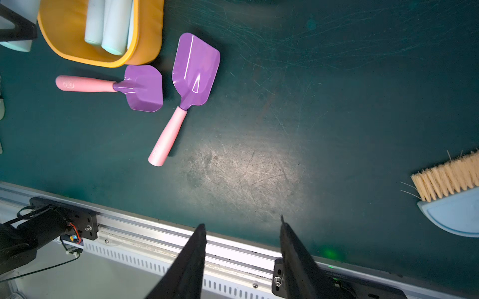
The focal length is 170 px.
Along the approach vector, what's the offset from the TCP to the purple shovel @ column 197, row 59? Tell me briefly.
Looks like 20.8 cm.
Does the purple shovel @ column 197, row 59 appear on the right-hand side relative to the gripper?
no
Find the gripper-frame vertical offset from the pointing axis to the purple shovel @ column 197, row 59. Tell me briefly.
I'd say 7.8 cm up.
